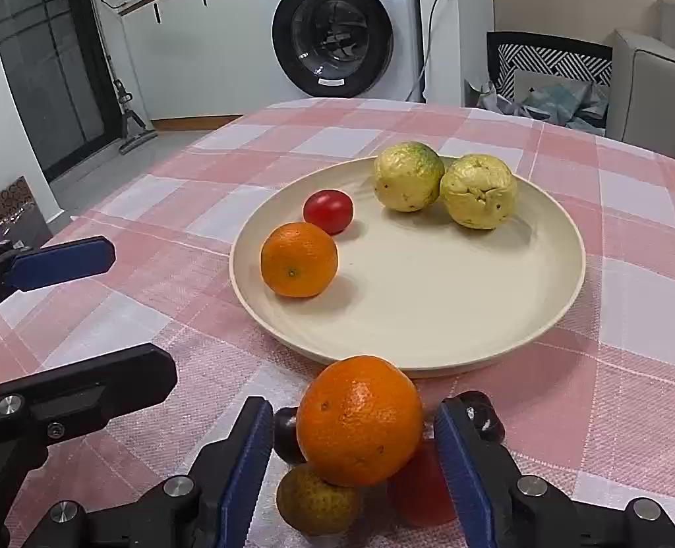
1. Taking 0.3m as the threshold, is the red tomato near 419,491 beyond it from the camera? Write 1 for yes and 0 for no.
0
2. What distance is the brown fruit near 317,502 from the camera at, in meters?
0.115m
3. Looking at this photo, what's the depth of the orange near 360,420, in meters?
0.107m
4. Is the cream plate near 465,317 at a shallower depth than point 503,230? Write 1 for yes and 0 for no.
1
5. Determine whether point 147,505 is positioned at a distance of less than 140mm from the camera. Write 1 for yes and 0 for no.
1
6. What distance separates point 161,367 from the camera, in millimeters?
108mm
